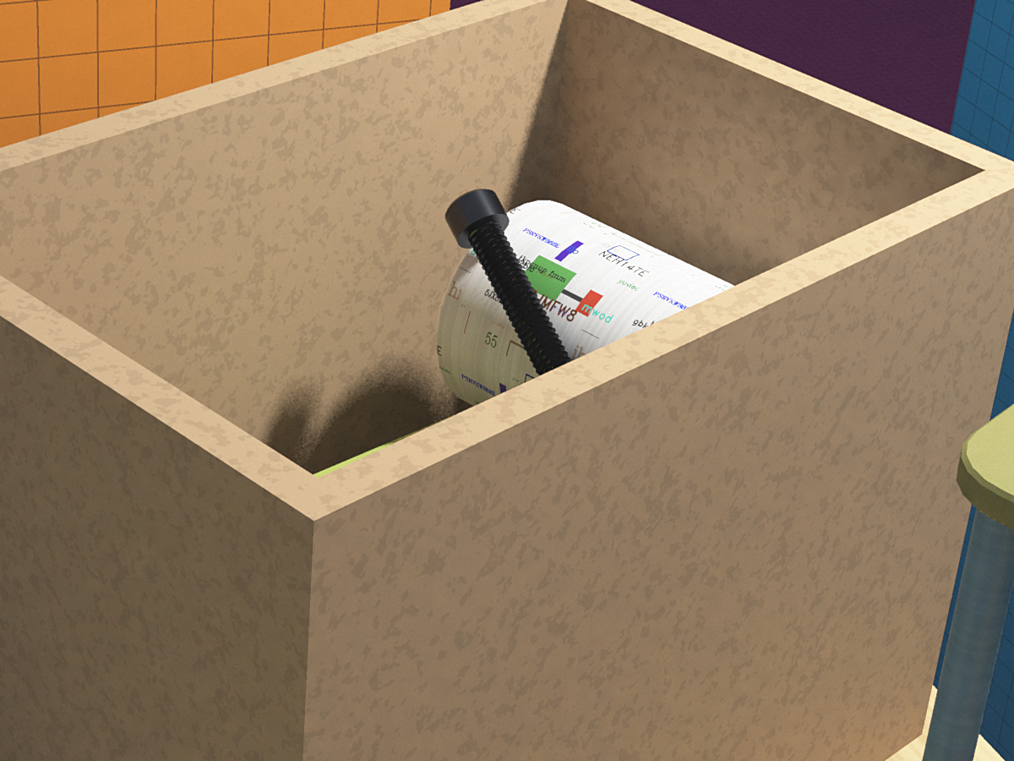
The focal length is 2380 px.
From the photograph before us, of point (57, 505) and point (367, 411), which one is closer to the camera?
point (57, 505)

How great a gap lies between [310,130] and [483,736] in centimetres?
22.7

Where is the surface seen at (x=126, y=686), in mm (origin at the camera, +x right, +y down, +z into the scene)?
(-99, 80, 620)

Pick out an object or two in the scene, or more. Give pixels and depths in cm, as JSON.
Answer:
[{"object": "bolt", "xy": [506, 275], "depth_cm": 75.8}]

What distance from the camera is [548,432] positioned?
0.591 m

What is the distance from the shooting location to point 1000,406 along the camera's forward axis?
1.270 meters

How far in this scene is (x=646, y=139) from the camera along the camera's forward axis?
2.712 feet

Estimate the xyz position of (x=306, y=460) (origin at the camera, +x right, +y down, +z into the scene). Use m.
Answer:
(-0.070, 0.028, 0.830)

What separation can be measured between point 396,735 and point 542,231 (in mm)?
234

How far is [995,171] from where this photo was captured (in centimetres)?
73.0

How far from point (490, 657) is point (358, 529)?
0.080 metres

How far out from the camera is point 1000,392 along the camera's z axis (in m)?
1.269

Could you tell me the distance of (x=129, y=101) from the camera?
1.148 meters

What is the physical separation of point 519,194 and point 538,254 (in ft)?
0.282

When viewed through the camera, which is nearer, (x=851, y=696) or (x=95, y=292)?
(x=95, y=292)

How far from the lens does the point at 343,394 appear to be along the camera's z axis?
83.0cm

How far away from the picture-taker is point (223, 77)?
1.163 meters
